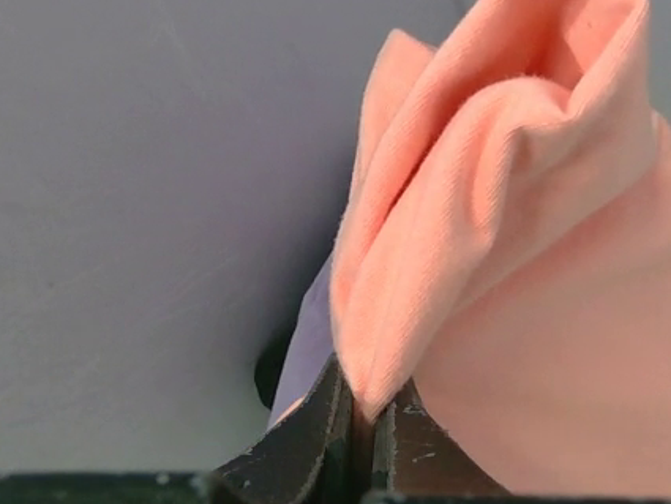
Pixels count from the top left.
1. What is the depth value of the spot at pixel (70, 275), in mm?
293 millimetres
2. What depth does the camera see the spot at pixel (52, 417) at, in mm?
316 millimetres
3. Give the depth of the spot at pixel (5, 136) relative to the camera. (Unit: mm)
251 millimetres
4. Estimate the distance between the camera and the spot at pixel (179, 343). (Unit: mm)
356 millimetres
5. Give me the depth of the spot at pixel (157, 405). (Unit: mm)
362 millimetres
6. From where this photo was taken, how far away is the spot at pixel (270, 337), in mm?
410 millimetres
